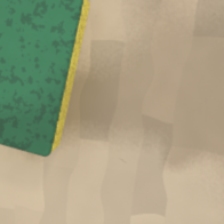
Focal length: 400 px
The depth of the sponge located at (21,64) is 8.2 in.
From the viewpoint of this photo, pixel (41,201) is 9.7 in away.
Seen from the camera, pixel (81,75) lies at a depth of 9.2 in.
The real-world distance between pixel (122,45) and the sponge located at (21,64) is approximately 2.3 in.
